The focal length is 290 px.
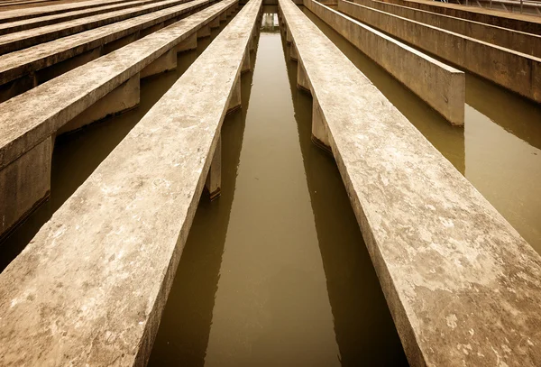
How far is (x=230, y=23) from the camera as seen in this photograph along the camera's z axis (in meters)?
5.92

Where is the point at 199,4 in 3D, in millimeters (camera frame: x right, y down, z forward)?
(-2119, -5344, 8664)

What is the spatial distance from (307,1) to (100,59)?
596 inches

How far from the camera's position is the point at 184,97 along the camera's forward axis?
2066 mm

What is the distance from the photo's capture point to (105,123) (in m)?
2.56

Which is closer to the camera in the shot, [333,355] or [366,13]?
[333,355]

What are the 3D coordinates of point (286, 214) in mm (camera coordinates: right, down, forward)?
(89, 173, 1631)

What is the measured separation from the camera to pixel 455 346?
2.17 ft

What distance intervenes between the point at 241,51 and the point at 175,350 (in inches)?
128

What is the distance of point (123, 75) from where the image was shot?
2416 mm

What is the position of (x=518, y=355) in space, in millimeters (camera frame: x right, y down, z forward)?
(546, 380, 639)

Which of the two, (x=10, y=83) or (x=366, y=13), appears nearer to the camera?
(x=10, y=83)

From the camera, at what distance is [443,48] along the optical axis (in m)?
4.35

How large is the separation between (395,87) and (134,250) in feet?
11.4

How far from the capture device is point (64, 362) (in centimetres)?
64

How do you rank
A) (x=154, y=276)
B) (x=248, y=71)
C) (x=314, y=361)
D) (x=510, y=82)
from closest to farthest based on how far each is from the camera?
(x=154, y=276) → (x=314, y=361) → (x=510, y=82) → (x=248, y=71)

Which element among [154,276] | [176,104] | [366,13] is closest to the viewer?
[154,276]

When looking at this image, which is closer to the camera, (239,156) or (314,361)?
(314,361)

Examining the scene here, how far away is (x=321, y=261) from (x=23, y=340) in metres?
1.06

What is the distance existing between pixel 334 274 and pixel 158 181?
34.1 inches

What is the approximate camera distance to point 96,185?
118 cm

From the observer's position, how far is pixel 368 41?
4766 millimetres

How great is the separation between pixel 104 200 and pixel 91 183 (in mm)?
157
